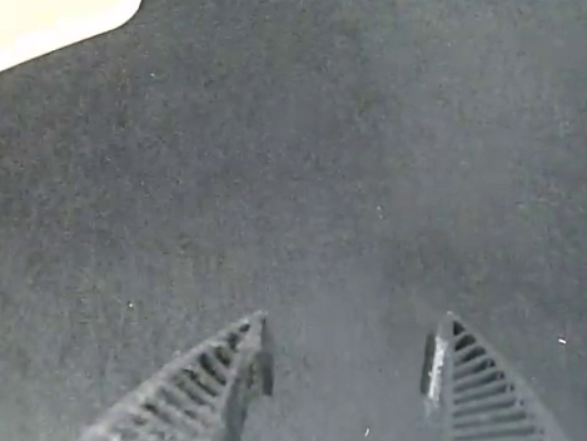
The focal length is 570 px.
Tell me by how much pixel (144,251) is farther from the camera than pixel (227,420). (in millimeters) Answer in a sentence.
With pixel (227,420) set to zero depth, pixel (144,251) sits at 102 mm.
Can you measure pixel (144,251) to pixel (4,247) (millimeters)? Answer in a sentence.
Measured in 3D, the distance from pixel (144,251) to pixel (4,247) is 50 mm.
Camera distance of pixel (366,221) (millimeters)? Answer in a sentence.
Pixel (366,221) has a depth from the camera of 206 mm.
